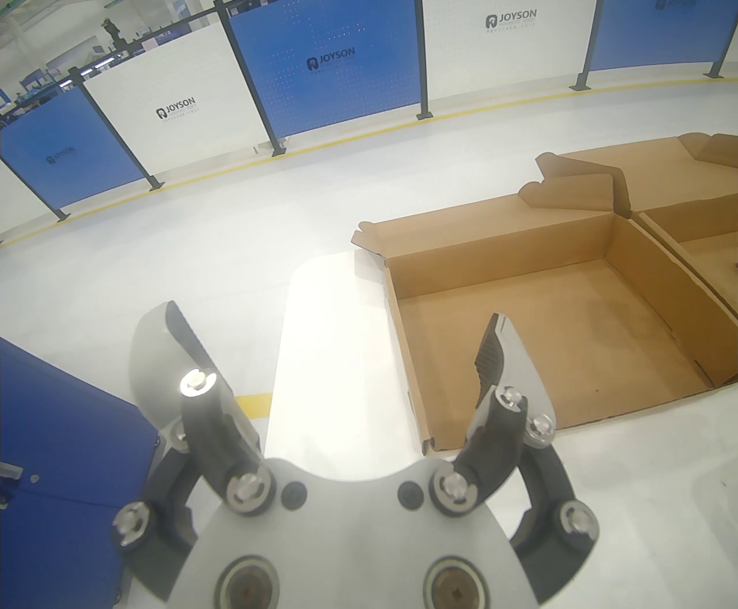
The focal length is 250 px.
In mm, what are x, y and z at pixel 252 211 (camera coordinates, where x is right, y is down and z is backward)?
(-800, -709, -2013)

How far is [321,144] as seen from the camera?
2.49 m

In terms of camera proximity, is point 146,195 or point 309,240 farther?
point 146,195

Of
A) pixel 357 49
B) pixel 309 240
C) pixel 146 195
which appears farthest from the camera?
pixel 146 195

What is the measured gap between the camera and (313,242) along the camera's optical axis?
160.1cm

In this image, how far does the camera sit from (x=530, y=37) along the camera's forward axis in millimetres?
2107

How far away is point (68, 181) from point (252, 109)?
7.258ft

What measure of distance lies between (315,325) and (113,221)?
315.8cm

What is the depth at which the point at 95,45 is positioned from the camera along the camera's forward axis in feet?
7.15

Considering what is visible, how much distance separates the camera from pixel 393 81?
2104 mm

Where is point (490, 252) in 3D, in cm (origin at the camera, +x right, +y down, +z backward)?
(19.5, -7.2, -37.1)

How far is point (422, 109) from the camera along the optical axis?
89.93 inches

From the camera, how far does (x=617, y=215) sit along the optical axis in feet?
1.14

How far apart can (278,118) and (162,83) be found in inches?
38.06

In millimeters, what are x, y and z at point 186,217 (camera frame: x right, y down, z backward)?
(-1433, -726, -2189)

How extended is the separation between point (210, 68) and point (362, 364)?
113.24 inches

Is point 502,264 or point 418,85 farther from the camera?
point 418,85

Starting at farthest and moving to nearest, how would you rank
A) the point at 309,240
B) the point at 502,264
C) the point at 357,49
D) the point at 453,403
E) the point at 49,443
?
1. the point at 357,49
2. the point at 309,240
3. the point at 49,443
4. the point at 502,264
5. the point at 453,403

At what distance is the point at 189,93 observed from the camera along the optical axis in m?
2.21

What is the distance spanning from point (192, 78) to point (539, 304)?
9.937 ft

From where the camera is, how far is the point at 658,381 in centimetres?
26.9

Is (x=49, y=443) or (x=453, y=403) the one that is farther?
(x=49, y=443)

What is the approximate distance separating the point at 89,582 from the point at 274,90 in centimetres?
284.1
